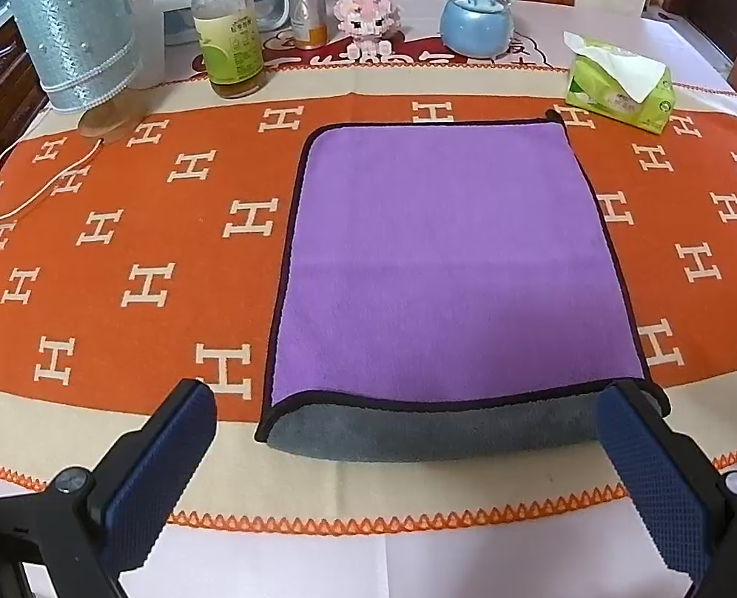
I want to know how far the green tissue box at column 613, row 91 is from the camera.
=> The depth is 43.2 cm.
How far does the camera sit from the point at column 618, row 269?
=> Depth: 36.2 cm.
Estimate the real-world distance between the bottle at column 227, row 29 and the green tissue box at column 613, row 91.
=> approx 45.1 cm
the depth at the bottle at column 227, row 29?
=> That's 42.7 cm.
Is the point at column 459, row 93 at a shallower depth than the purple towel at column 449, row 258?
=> No.
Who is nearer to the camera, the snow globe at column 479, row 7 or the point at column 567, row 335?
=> The nearer one is the point at column 567, row 335.
